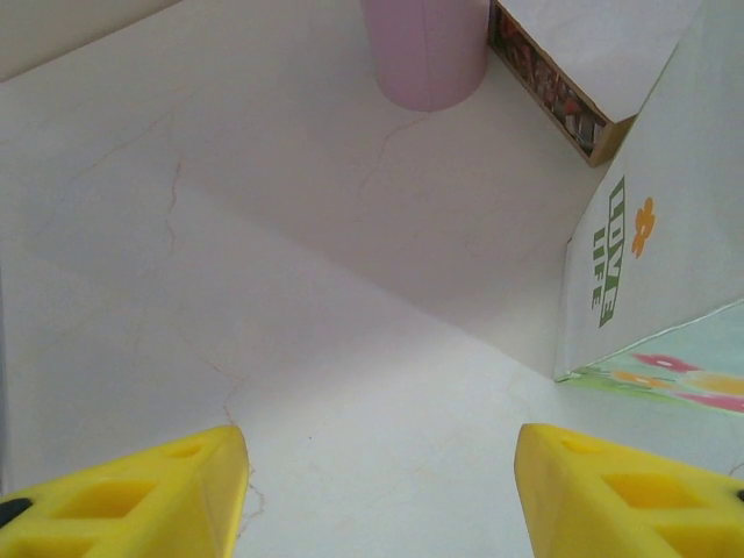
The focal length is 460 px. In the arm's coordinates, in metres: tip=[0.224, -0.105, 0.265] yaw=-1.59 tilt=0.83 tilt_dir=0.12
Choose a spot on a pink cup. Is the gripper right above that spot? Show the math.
Pink cup: at (427, 43)
Spot straight below the gripper: (436, 452)
Gap right in the image ≈ 0.015 m
Gap up in the image ≈ 0.292 m
Image right, in the arm's axes = (cos(yaw), sin(yaw)) = (cos(-1.59), sin(-1.59)) = (-0.019, -1.000)
Image up, in the arm's axes = (-sin(yaw), cos(yaw)) = (1.000, -0.019)
Move = gap right × image right + gap up × image up = 0.015 × (-0.019, -1.000) + 0.292 × (1.000, -0.019) = (0.292, -0.021) m
Goal = tip + move = (0.224, -0.105) + (0.292, -0.021) = (0.516, -0.126) m
Length of the move = √(0.292² + (-0.021)²) = 0.293 m
Lined up (within 0.02 m)? 0.293 ≥ 0.02, so no
